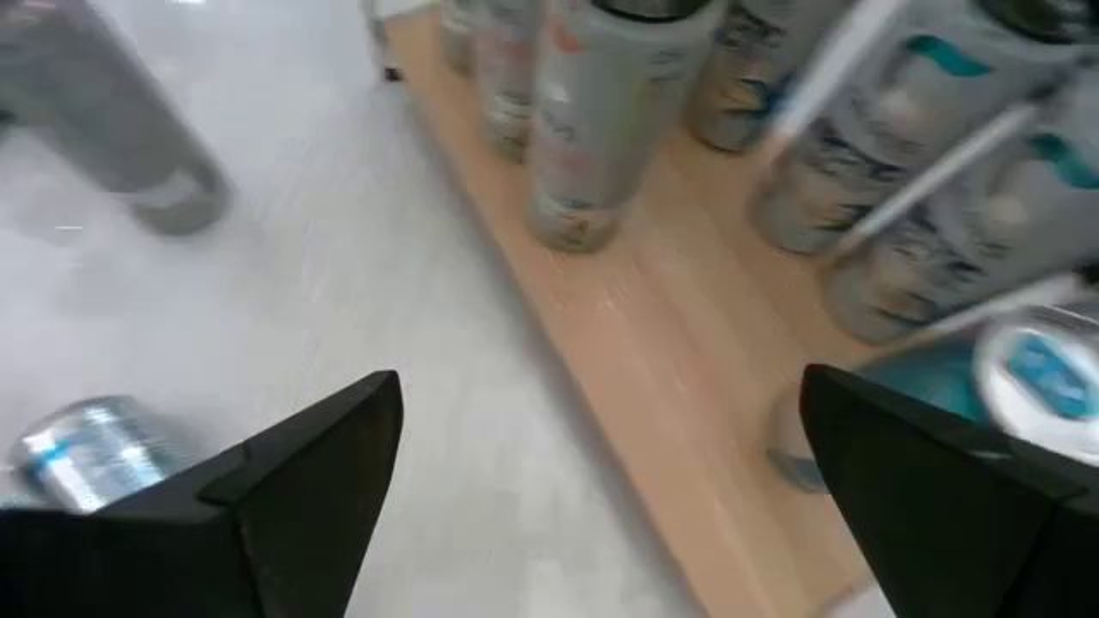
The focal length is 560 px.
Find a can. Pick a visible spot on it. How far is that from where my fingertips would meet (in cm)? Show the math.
Where the fingertips would meet: pixel (600, 401), depth ≈ 10.9 cm
Can: pixel (967, 54), depth ≈ 18.5 cm
Ahead = object depth - fingertip depth = 18.5 - 10.9 = 7.6 cm
Right of the fingertips ≈ 13.1 cm
Down from the fingertips ≈ -10.3 cm
Total distance = sqrt(ahead^2 + right^2 + down^2) = sqrt(7.6^2 + 13.1^2 + (-10.3)^2) = 18.3 cm
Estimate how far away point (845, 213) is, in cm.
26.9
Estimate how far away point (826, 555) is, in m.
0.26
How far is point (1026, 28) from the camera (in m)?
0.18
